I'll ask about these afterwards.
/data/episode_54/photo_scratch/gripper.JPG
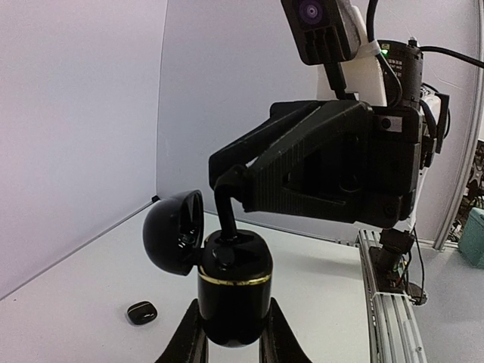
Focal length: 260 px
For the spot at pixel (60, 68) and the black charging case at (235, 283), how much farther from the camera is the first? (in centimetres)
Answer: 36.9
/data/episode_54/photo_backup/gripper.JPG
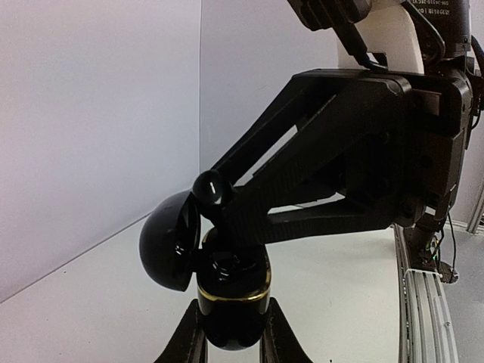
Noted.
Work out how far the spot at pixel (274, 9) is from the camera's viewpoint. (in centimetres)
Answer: 69.3
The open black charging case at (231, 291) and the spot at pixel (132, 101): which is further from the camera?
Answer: spot at pixel (132, 101)
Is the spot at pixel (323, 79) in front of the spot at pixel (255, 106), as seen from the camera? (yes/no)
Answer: yes
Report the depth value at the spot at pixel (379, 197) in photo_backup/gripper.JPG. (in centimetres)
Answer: 9.6
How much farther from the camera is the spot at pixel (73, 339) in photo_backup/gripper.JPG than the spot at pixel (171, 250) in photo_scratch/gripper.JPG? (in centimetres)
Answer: 24.1
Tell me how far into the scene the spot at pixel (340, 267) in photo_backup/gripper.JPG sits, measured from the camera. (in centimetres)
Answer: 54.1
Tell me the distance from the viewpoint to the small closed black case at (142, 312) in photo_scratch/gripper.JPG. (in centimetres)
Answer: 40.5
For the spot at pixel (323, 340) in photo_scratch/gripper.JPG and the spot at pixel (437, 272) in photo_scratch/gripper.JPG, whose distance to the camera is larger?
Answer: spot at pixel (437, 272) in photo_scratch/gripper.JPG
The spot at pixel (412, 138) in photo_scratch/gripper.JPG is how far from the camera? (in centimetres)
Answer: 12.0
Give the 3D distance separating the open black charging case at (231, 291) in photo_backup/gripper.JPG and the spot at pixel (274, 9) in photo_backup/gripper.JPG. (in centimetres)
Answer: 85.0
